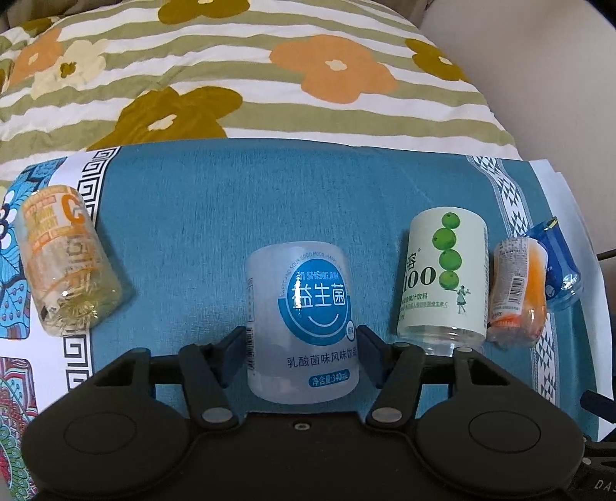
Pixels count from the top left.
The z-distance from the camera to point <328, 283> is 5.1 inches.
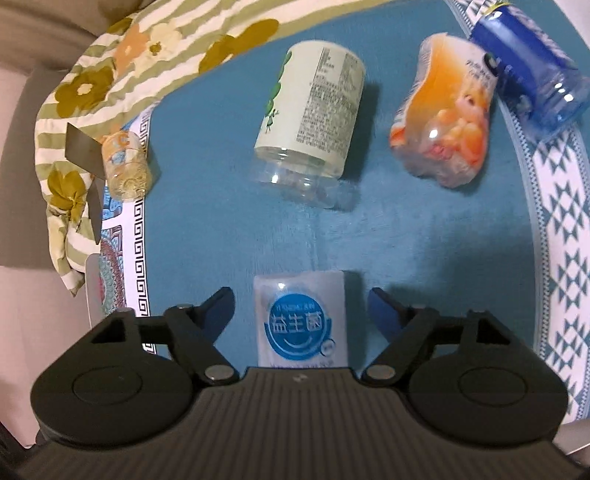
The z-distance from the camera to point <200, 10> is 24.3 inches.
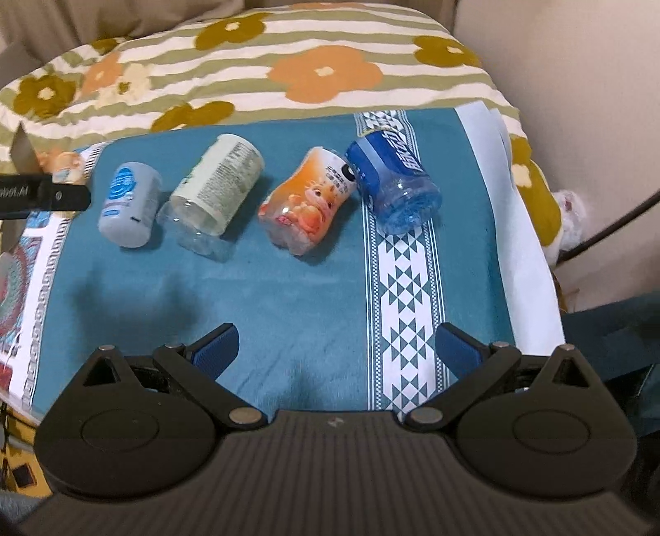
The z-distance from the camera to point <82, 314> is 10.1 inches.
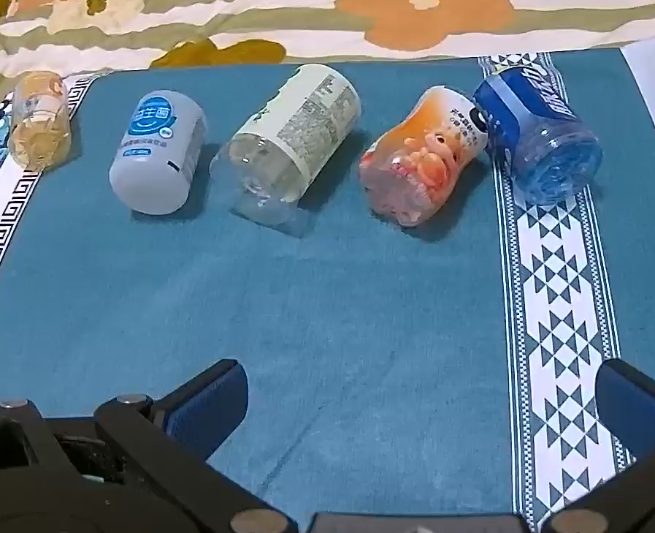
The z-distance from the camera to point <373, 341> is 12.7 inches.
